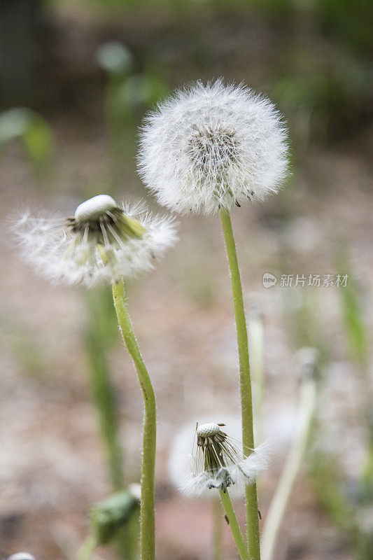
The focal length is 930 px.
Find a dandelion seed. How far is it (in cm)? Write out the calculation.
Location: (94, 242)
Endpoints: (21, 248), (175, 235)
Apparent span = √((175 − 21)² + (248 − 235)²) = 155 px
True span ≈ 4.3 cm
Depth = focal length × true span ÷ apparent span = 930 × 4.3 ÷ 155 = 25.8 cm
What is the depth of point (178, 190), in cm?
26.6
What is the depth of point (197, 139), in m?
0.27
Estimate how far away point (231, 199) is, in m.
0.26
